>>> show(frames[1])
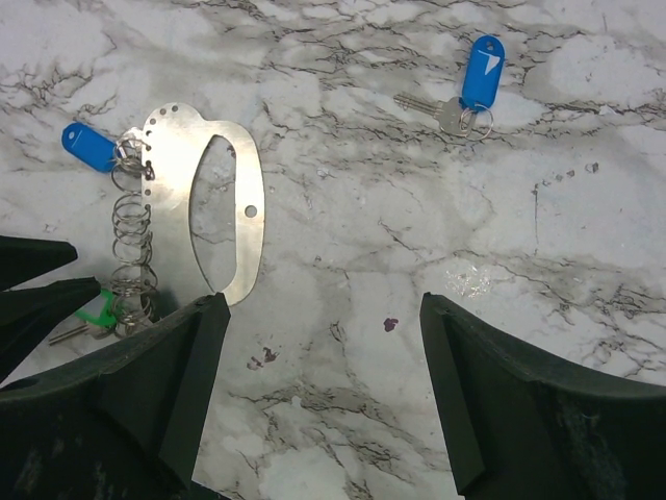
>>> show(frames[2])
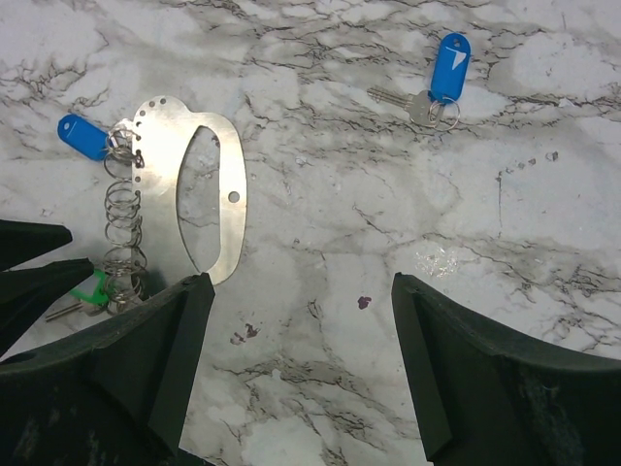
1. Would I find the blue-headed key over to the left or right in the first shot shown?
Right.
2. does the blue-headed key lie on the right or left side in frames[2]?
Right.
